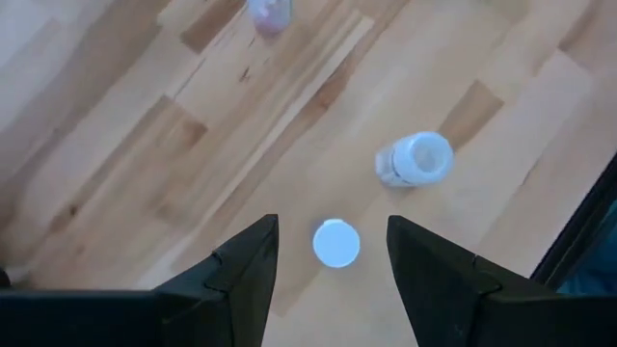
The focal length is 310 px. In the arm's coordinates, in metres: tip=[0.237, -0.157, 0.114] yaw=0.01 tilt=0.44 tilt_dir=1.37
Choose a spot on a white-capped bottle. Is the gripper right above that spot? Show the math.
White-capped bottle: at (336, 243)
Where the gripper would land: (307, 214)
Error right in the image ≈ 0.012 m
Error up in the image ≈ -0.015 m
Image right, in the arm's axes = (cos(yaw), sin(yaw)) = (cos(0.01), sin(0.01)) = (1.000, 0.010)
Image up, in the arm's axes = (-sin(yaw), cos(yaw)) = (-0.010, 1.000)
Move = error right × image right + error up × image up = 0.012 × (1.000, 0.010) + (-0.015) × (-0.010, 1.000) = (0.012, -0.015) m
Target = tip + move = (0.237, -0.157) + (0.012, -0.015) = (0.249, -0.172) m
Length of the move = √(0.012² + (-0.015)²) = 0.019 m
Lined up (within 0.02 m)? 0.019 < 0.02, so yes
